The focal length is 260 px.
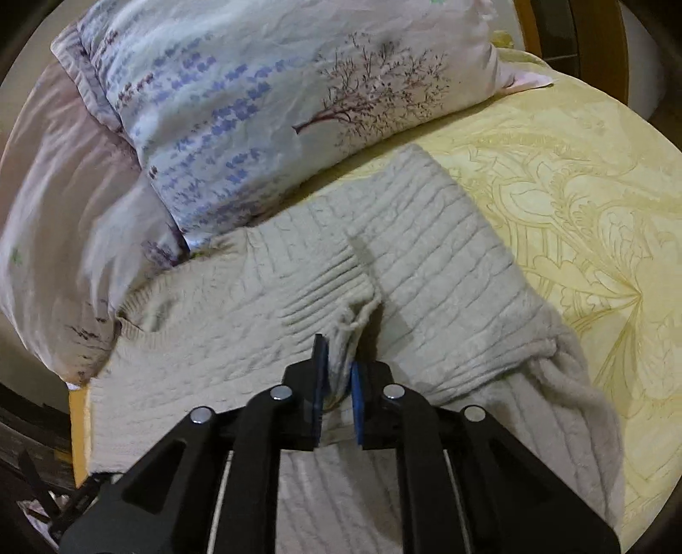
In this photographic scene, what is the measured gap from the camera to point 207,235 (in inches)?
8.56

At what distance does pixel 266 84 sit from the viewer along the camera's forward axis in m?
0.143

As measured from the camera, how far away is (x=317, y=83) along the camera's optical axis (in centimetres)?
15.0

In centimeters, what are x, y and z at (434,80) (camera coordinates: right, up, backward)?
(7.9, 16.4, -16.1)

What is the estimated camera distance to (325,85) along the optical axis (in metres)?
0.152

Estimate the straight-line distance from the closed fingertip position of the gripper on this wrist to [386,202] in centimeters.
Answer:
8.9

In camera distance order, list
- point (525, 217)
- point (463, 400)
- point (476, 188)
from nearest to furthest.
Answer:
point (463, 400)
point (525, 217)
point (476, 188)

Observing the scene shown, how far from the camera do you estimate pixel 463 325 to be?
10.1 centimetres

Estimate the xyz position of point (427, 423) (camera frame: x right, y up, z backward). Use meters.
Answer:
(0.025, -0.042, -0.064)

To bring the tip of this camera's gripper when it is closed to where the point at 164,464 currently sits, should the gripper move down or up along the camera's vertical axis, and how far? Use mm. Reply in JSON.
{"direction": "down", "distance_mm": 17}

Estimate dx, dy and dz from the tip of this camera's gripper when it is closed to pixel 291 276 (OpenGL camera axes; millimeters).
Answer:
(-32, 37, -38)

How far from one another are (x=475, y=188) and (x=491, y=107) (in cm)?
13.2

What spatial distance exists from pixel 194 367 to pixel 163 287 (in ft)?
0.359

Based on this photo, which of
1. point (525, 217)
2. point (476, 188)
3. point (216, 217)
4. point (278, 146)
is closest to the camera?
point (525, 217)

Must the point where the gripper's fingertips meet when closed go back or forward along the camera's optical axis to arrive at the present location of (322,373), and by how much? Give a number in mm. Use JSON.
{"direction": "back", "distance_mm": 32}

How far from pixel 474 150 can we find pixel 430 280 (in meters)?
0.131

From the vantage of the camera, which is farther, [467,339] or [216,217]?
[216,217]

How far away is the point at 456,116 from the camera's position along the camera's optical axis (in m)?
0.199

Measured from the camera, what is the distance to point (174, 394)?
0.546 feet

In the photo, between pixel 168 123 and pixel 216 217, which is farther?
pixel 216 217

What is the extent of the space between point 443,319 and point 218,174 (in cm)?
19.0

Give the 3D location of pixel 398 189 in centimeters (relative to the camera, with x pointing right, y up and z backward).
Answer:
(3.5, 5.3, -14.8)

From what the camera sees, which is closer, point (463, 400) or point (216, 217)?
point (463, 400)

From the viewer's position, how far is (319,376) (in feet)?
0.309

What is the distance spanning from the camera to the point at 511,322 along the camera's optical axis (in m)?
0.087

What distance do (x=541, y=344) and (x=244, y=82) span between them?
0.228 metres

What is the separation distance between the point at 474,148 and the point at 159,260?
317mm
